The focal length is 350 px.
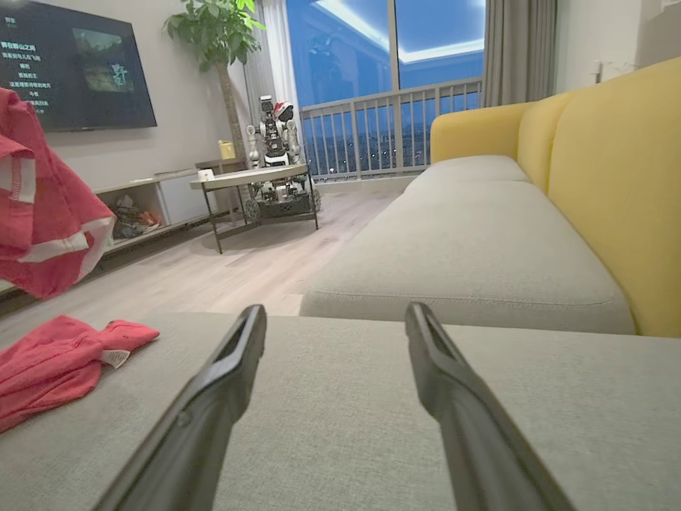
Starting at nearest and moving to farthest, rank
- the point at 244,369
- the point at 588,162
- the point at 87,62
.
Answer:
the point at 244,369
the point at 588,162
the point at 87,62

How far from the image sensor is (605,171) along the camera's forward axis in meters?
0.75

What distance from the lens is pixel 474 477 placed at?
0.06 m

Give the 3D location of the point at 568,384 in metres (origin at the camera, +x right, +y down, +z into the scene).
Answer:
(0.191, 0.108, 0.288)

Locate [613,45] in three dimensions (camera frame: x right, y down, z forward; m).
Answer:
(1.240, -0.954, 1.644)

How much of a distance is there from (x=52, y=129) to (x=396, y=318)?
2.53m

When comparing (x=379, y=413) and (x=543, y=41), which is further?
(x=543, y=41)

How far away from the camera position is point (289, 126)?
3.06 m

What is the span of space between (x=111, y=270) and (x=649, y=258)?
2574mm

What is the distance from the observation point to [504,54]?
3138 millimetres

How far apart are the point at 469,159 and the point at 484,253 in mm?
1985

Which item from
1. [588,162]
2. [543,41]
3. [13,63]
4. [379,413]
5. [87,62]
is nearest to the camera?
[379,413]

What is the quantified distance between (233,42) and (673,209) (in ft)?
11.55

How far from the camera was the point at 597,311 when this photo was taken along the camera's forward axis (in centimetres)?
51.2

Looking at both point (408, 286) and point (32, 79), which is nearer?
point (408, 286)

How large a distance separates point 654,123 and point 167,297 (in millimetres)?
1763

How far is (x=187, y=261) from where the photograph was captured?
86.34 inches

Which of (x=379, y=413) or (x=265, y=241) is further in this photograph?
(x=265, y=241)

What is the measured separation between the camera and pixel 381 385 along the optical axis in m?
0.31

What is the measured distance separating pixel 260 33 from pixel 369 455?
4474mm

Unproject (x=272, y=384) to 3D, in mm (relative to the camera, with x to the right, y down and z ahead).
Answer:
(-66, 127, 334)

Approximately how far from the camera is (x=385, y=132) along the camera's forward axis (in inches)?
153.99

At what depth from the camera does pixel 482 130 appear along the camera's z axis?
2558mm
